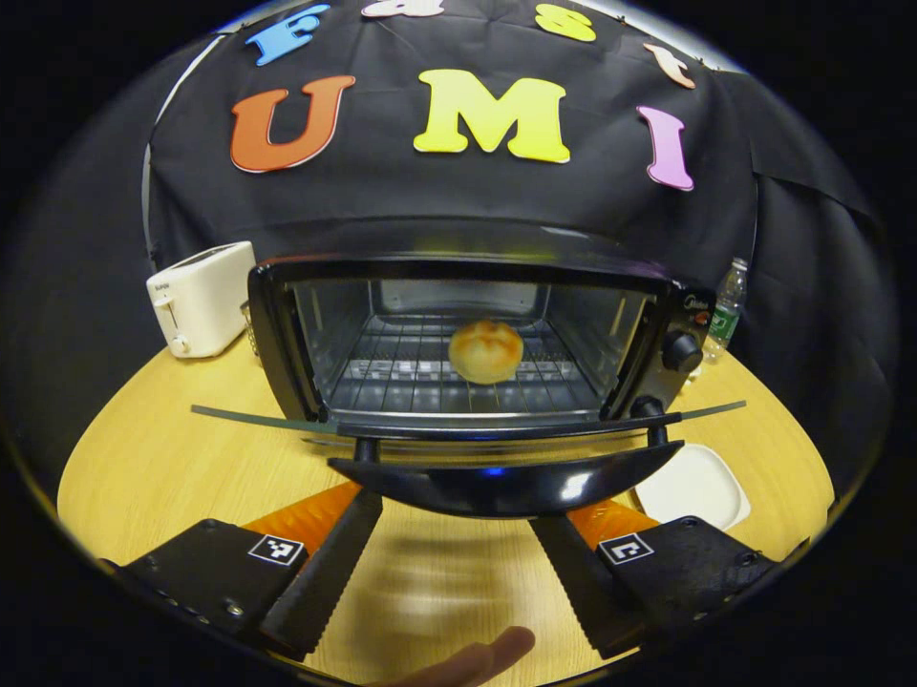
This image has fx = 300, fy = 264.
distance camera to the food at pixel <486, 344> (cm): 25.7
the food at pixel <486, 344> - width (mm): 64
